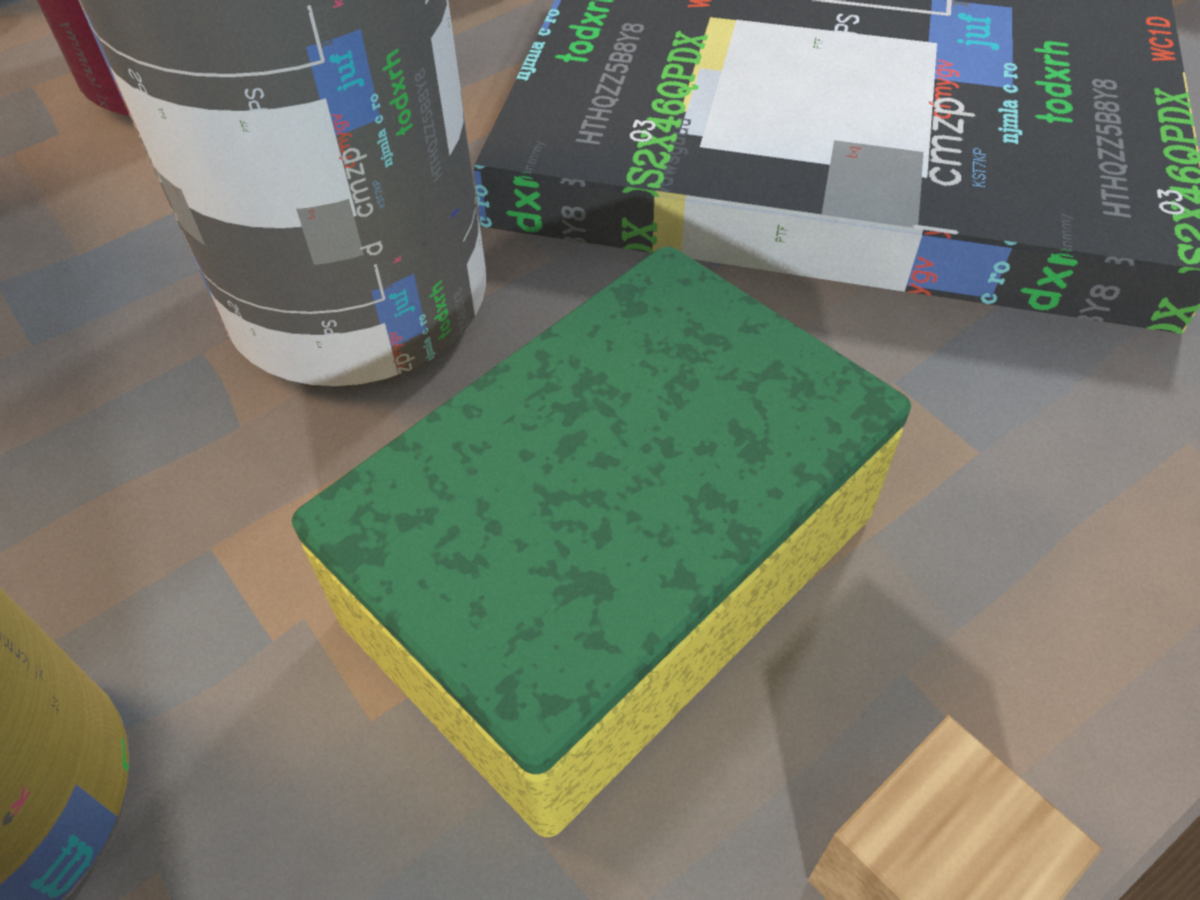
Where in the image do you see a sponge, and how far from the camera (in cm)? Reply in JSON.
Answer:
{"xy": [602, 525], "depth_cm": 16.9}

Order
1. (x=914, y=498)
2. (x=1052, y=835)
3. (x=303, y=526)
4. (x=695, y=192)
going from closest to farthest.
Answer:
1. (x=1052, y=835)
2. (x=303, y=526)
3. (x=914, y=498)
4. (x=695, y=192)

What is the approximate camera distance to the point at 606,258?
0.264 meters

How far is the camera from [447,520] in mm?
170

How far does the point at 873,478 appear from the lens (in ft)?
0.636

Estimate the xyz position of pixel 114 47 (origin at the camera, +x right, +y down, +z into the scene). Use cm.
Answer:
(-8.2, -6.8, 17.2)

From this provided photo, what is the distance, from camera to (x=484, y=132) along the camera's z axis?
0.296 m

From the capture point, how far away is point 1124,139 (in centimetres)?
26.0

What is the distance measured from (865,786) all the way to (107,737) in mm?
132

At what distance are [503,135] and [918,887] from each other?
20.0 cm

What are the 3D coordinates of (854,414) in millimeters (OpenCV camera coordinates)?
(46, -6, 183)

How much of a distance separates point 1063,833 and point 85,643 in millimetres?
178

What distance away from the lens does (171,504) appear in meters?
0.220

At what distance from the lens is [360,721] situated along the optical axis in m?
0.190

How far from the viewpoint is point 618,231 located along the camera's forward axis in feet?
0.859

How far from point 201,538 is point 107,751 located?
5.3 centimetres

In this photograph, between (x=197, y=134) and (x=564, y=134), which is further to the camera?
(x=564, y=134)

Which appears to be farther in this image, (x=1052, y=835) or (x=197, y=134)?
(x=197, y=134)
